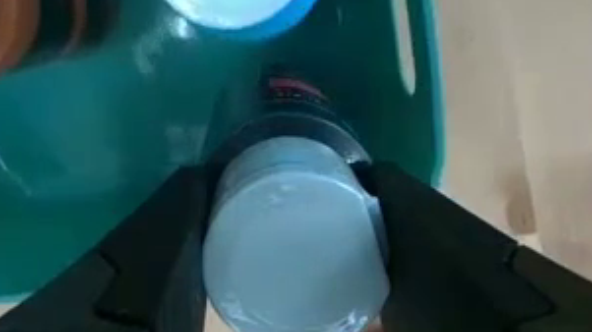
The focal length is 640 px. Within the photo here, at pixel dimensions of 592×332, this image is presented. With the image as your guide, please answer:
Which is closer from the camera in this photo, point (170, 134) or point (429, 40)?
point (429, 40)

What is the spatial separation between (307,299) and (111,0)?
13.3cm

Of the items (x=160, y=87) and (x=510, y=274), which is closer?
(x=510, y=274)

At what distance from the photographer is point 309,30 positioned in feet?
0.649

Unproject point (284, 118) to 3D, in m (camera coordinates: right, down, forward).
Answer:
(-0.002, -0.009, 0.115)

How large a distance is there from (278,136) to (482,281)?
0.046m

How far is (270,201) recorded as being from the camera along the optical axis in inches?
3.45

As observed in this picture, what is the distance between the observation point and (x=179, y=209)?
3.36 inches

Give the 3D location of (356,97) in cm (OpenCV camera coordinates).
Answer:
(1.8, -2.1, 19.1)

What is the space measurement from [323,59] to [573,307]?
0.144m

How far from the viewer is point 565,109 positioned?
0.208 metres

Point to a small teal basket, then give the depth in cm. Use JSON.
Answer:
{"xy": [408, 38], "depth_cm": 15.7}

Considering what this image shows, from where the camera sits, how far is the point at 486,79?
206mm

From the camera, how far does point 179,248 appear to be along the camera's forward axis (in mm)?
75

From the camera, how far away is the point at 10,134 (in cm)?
20.7

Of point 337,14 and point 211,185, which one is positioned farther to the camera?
point 337,14

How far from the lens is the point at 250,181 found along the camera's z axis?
8.8cm
